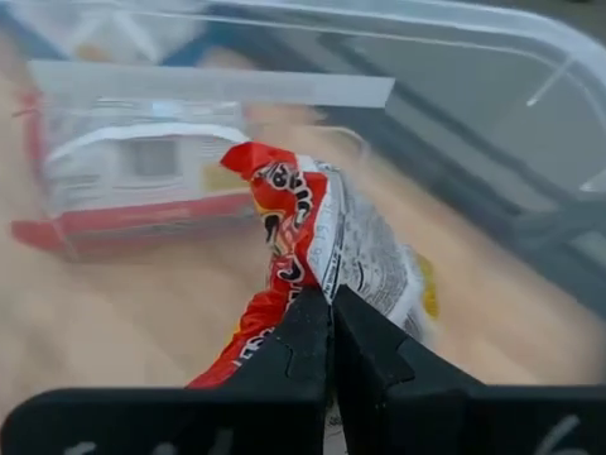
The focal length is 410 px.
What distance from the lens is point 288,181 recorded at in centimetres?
12.4

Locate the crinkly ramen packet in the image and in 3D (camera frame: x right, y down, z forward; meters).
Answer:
(313, 258), at (0.003, 0.008, 0.108)

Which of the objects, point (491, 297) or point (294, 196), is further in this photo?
point (491, 297)

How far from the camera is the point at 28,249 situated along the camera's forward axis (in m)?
0.221

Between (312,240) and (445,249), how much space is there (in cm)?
18.6

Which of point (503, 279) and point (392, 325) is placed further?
point (503, 279)

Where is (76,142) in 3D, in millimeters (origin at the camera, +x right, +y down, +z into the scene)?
(-142, -54, 252)

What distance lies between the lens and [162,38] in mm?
307

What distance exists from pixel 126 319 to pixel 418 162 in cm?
22.1

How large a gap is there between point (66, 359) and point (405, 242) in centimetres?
20.8

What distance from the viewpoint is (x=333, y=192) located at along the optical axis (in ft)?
0.398

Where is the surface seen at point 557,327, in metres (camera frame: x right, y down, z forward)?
(0.157, 0.062, 0.254)

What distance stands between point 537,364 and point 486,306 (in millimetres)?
42

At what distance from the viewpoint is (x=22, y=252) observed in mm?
220

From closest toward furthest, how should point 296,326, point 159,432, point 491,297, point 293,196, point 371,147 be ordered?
1. point 159,432
2. point 296,326
3. point 293,196
4. point 491,297
5. point 371,147

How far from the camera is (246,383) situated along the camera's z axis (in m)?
0.058

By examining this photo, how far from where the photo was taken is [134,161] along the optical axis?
25.3 cm

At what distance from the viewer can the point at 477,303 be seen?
254 mm
